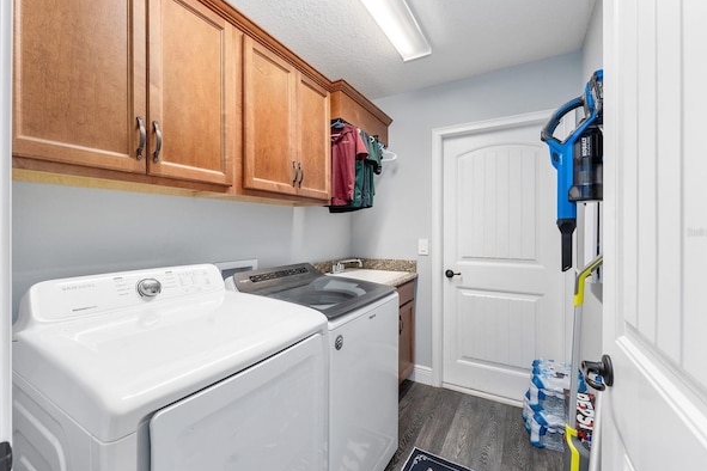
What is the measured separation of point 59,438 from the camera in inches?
25.4

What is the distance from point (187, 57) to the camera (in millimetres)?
1202

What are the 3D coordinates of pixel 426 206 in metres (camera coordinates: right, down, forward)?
(0.64, -0.26, 2.68)

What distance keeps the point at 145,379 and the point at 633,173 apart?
41.7 inches

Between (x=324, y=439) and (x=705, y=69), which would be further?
(x=324, y=439)

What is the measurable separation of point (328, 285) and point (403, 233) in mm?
1183

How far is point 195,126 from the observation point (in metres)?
1.24

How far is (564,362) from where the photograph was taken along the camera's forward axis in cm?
224

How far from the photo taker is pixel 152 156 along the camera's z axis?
3.59 feet

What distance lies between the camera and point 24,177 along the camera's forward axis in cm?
98

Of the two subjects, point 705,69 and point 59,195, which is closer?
point 705,69

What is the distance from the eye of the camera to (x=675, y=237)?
1.43 ft

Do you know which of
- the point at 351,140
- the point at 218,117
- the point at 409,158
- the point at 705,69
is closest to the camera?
the point at 705,69

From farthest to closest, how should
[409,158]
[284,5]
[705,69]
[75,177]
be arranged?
[409,158]
[284,5]
[75,177]
[705,69]

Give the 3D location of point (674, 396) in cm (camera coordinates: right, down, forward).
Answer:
(45, 22, 44)

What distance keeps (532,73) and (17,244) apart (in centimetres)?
309

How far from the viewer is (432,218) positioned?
8.66ft

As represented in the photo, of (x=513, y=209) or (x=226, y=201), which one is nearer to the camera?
(x=226, y=201)

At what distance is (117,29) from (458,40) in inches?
74.5

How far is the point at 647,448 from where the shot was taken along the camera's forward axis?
0.50m

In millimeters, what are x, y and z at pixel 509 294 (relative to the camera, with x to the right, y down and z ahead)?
(1245, 474, 2470)

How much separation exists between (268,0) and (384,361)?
2.04 m

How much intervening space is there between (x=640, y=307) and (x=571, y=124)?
2.10 metres
